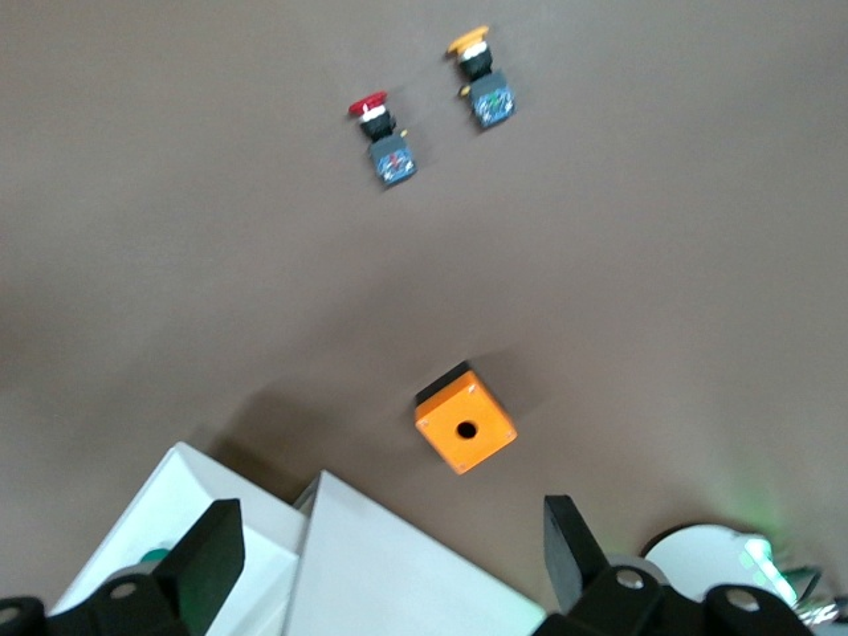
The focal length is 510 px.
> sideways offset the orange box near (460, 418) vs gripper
right 0.047 m
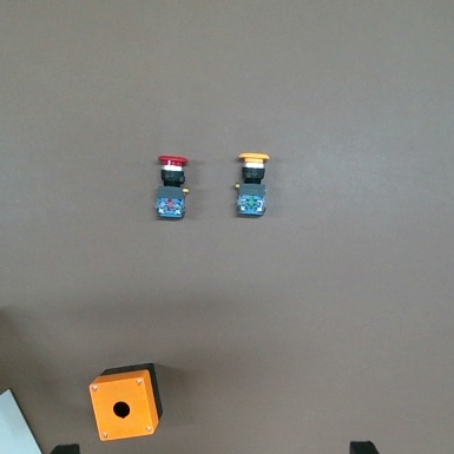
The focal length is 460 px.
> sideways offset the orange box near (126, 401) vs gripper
left 0.137 m
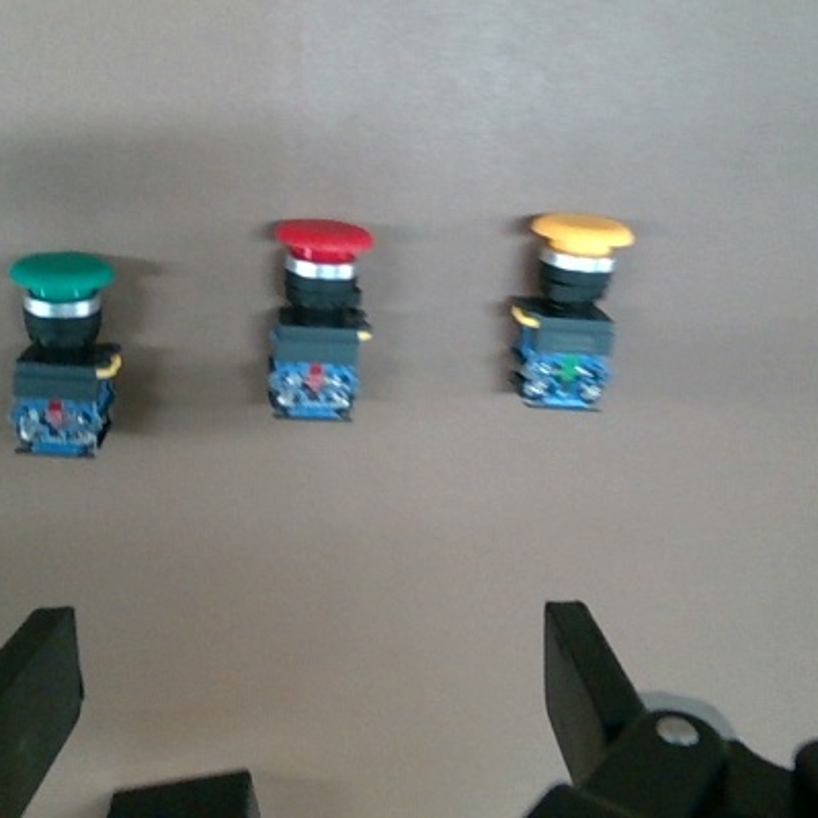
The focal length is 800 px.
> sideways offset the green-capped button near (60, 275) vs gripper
left 0.103 m
